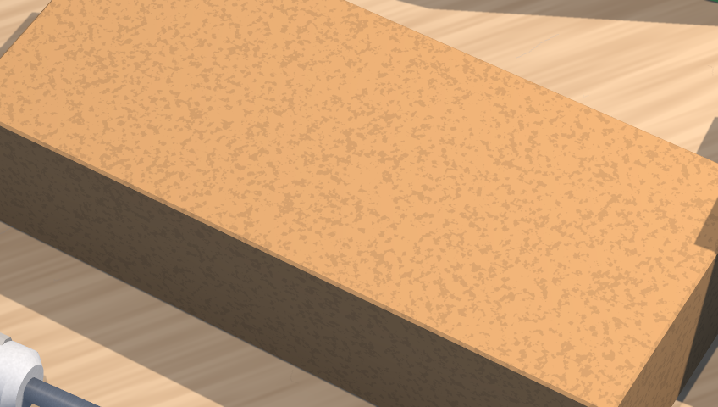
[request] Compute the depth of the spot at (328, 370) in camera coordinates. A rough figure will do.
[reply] approximately 77 centimeters
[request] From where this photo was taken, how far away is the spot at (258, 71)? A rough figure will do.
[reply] approximately 78 centimeters
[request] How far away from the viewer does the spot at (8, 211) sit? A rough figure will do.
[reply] approximately 80 centimeters
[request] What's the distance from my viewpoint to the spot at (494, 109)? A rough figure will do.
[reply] approximately 77 centimeters
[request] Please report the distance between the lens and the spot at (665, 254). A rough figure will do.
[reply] approximately 74 centimeters
